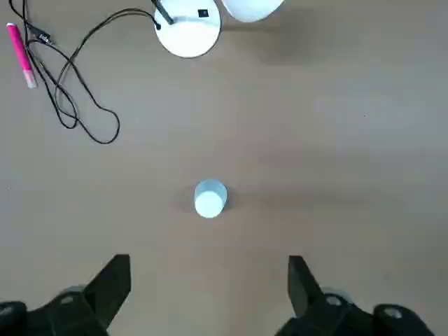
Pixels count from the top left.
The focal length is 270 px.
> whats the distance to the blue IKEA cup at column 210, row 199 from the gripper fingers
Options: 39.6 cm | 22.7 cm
39.6 cm
